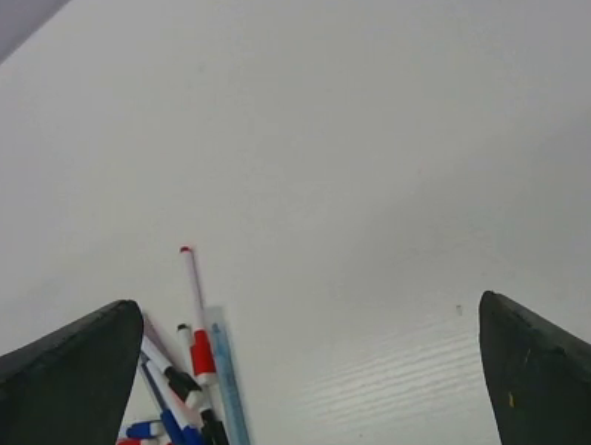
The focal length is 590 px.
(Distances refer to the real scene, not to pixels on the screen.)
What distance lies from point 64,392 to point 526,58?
31.1cm

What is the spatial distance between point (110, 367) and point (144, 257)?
387 mm

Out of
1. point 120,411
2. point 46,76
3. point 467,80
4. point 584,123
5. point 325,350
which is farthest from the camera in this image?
point 46,76

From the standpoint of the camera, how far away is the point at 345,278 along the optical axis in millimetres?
379

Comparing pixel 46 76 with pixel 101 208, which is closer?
pixel 101 208

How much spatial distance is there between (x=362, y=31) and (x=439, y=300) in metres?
0.195

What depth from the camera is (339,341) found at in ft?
1.225

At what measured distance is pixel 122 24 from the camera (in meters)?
0.593

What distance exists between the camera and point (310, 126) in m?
0.421

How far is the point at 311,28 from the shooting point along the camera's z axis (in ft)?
1.434

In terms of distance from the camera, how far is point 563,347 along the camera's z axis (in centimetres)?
10.1

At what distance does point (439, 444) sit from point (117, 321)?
0.805 feet

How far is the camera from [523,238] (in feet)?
1.031

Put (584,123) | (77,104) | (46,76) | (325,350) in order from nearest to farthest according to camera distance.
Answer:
(584,123), (325,350), (77,104), (46,76)

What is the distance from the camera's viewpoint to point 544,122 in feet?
1.047

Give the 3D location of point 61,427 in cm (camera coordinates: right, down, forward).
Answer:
(-4.2, 3.7, 10.7)

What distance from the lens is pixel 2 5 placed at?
67.3 cm

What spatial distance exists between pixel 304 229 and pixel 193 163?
13.3cm

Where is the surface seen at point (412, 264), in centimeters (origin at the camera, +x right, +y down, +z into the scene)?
(7.1, 2.6, 35.2)

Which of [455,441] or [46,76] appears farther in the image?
[46,76]

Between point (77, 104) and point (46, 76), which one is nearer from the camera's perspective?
point (77, 104)

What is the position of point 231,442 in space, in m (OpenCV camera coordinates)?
(-0.044, 0.152, 0.404)

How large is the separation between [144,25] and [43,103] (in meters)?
0.168
